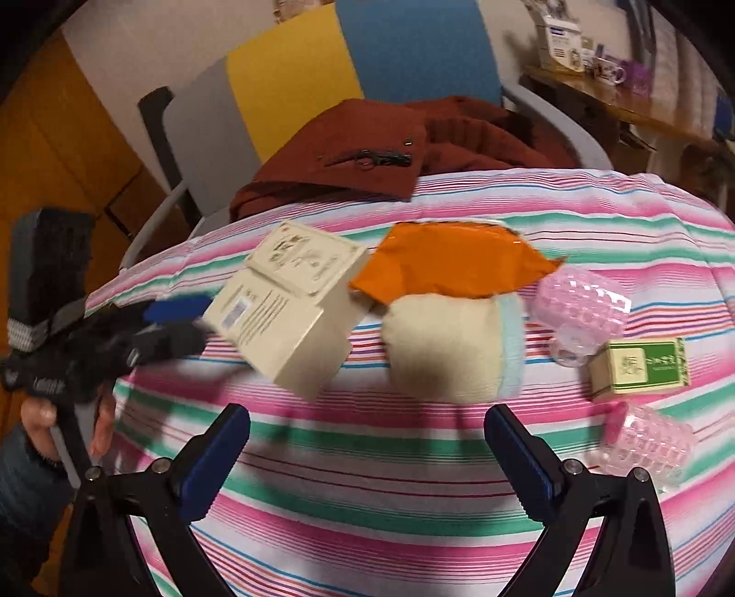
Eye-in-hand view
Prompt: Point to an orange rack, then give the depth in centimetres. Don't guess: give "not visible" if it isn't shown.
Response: not visible

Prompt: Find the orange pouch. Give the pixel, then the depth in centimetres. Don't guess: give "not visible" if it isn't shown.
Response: x=441, y=271, 15.3 cm

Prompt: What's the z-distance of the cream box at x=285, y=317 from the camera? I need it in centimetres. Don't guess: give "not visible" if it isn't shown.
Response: 16.6 cm.

